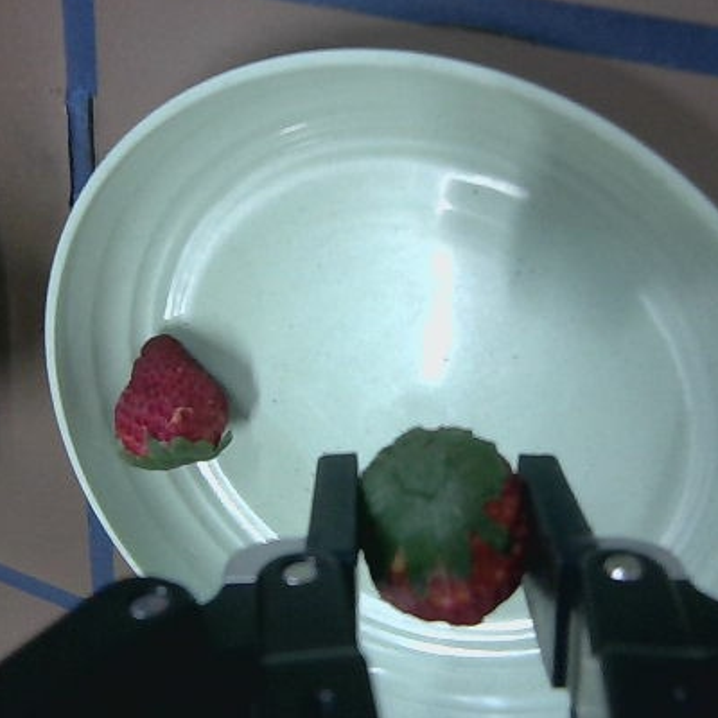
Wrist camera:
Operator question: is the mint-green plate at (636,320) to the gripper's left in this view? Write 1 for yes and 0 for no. 0
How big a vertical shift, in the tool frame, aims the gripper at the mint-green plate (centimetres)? 2.7 up
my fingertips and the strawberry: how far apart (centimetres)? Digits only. 3.1
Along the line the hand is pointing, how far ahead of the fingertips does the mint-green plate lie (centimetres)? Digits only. 3.6
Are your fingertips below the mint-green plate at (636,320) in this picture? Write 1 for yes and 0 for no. 1
